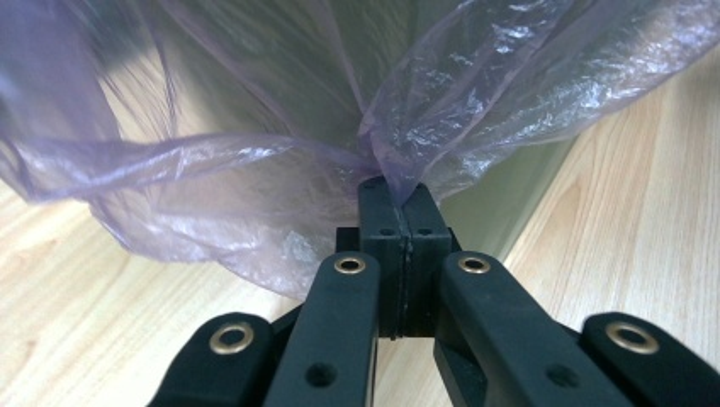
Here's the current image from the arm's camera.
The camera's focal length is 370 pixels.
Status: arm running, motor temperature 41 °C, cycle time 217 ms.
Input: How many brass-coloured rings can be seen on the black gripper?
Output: There are four brass-coloured rings.
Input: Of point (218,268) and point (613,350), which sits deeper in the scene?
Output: Point (218,268).
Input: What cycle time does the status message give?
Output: 217 ms
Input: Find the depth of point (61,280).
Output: 23.3cm.
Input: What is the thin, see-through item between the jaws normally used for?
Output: Holding rubbish or carrying things
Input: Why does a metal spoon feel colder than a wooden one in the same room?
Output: Metal conducts heat away from your hand faster than wood does.
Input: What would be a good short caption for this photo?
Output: Gripper pinching a purple plastic bag
